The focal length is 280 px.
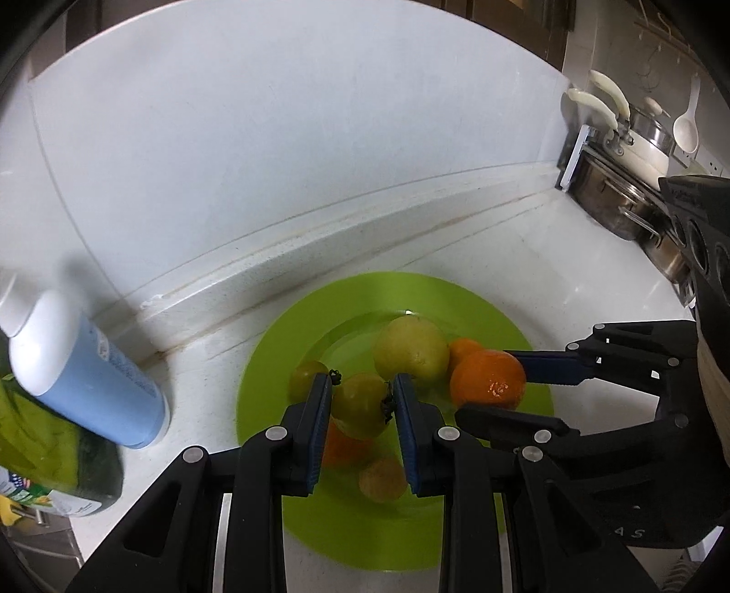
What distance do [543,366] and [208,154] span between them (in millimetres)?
233

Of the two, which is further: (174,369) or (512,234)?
(512,234)

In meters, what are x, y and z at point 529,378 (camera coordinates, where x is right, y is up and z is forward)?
(0.094, -0.039, 0.134)

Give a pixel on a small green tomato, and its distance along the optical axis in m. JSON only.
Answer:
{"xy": [361, 406], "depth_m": 0.105}

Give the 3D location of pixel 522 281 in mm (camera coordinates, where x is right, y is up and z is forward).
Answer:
(175, 31, 269)

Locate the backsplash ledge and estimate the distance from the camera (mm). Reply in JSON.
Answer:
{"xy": [320, 247], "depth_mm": 236}

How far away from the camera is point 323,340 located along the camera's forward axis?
0.672 feet

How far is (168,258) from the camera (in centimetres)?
16.8

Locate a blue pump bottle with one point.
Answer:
[91,365]

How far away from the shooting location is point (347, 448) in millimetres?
137

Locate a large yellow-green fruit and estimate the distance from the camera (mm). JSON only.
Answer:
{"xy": [411, 351], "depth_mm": 161}

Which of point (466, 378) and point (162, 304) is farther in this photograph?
point (162, 304)

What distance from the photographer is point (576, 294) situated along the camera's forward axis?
0.262m

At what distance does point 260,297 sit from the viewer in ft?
0.762

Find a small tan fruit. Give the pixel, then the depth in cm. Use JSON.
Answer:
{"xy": [382, 479], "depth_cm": 13.2}

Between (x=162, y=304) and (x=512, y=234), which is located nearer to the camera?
(x=162, y=304)

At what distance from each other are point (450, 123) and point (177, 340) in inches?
12.94

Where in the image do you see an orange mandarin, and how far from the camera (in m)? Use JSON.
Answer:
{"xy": [488, 379], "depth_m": 0.123}

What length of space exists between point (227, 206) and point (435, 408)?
181mm

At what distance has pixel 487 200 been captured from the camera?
0.336m

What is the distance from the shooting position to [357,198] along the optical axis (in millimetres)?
239

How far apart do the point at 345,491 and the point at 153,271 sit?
201 mm

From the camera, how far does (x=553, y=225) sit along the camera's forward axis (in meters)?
0.354
